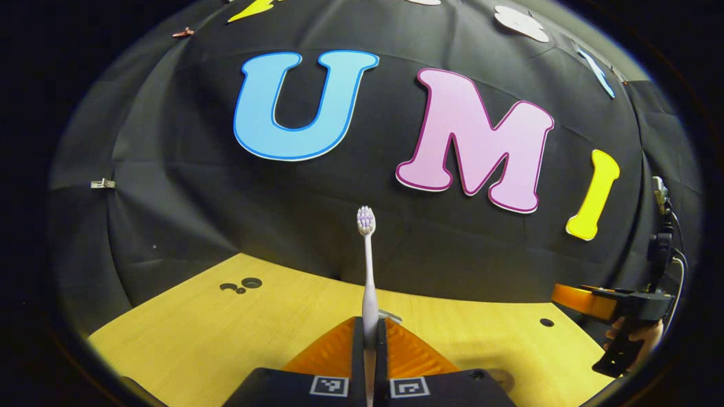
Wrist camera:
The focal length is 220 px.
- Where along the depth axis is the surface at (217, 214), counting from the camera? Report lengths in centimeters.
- About 51.9 centimeters from the camera.
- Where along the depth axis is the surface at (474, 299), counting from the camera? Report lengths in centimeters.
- About 51.2 centimeters from the camera.
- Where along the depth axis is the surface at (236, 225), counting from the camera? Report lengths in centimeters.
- About 53.0 centimeters from the camera.
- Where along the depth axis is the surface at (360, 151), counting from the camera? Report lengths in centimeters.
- About 44.0 centimeters from the camera.
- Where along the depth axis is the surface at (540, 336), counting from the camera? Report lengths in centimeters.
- About 32.2 centimeters from the camera.
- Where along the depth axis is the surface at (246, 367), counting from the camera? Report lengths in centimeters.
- About 20.5 centimeters from the camera.
